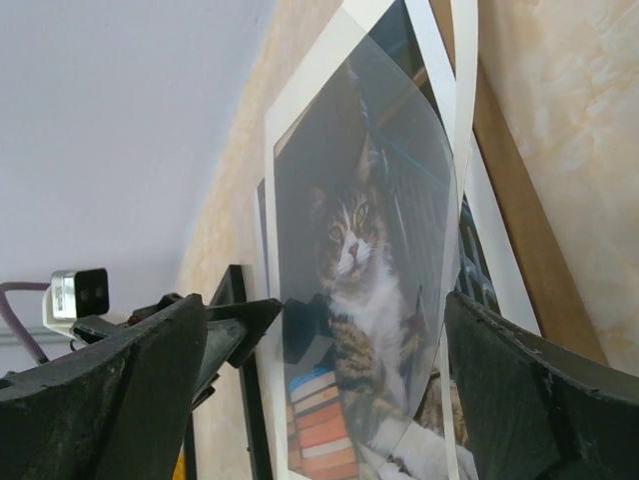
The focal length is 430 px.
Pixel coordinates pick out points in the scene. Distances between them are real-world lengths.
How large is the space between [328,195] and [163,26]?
332 mm

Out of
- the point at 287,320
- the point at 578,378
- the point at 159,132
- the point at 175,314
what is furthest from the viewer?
the point at 159,132

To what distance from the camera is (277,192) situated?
43.7 centimetres

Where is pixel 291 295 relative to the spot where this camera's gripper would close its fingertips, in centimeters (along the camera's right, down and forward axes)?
(-2.7, 2.8, 23.8)

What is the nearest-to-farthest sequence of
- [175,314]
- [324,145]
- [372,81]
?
[175,314] → [372,81] → [324,145]

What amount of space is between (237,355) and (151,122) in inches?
14.78

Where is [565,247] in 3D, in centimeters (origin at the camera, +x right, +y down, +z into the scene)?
(9.6, 0.3, 16.3)

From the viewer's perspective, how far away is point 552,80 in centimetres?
17.4

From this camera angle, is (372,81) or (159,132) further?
(159,132)

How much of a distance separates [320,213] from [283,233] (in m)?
0.078

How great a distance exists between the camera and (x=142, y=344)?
0.099m

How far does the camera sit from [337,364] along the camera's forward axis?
1.010 ft

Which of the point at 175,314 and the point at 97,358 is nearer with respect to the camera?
the point at 97,358

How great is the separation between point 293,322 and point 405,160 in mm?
188

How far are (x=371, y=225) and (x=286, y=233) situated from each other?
0.142m

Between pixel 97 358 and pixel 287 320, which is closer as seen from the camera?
pixel 97 358

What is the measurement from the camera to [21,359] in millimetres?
977

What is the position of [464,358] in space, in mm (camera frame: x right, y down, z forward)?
(43, 35, 126)

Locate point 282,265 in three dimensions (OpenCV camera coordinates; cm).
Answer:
(-3.5, 2.4, 41.0)

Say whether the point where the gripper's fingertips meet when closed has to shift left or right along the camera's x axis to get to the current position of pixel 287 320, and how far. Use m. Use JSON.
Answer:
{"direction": "left", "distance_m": 0.031}

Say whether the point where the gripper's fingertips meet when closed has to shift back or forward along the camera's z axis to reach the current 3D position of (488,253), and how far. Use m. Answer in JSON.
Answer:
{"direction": "forward", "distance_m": 0.047}

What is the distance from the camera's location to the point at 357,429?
11.01 inches

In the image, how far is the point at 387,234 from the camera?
0.871 ft

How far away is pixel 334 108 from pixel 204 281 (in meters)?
0.432

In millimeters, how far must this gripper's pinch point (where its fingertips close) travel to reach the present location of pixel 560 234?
97

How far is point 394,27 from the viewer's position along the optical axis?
27.4 cm

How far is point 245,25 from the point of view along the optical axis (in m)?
0.525
